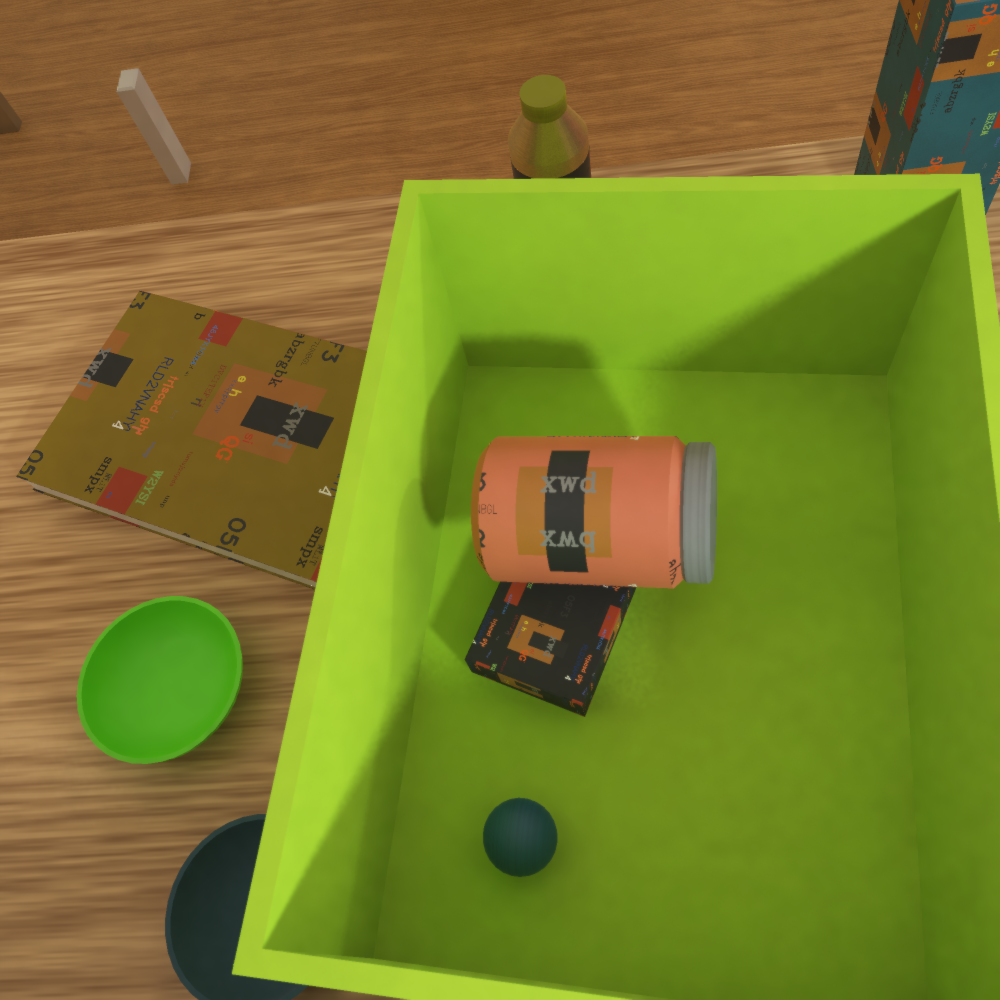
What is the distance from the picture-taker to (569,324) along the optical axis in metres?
0.619

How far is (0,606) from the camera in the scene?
2.112 ft

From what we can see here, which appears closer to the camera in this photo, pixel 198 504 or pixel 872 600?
pixel 872 600

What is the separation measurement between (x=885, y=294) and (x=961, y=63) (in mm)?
131

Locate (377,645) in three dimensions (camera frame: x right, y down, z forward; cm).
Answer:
(-6.3, 7.5, 49.3)

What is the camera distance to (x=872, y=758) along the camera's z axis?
20.58 inches

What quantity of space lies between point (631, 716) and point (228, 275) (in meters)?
0.461

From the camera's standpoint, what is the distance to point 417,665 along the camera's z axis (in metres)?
0.575

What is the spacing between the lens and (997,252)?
2.171ft

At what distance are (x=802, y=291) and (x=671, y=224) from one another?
0.096m

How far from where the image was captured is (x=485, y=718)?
0.562 m

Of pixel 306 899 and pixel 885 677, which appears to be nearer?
pixel 306 899

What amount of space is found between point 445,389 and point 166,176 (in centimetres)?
162.8

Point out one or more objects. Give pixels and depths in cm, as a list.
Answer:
- box (550, 639): 55.0 cm
- bowl (159, 680): 59.9 cm

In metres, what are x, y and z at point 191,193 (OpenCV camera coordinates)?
(-0.627, -0.623, 1.945)

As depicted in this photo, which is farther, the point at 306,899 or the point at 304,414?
the point at 304,414

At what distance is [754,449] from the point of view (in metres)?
0.616

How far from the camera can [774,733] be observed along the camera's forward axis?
536 mm
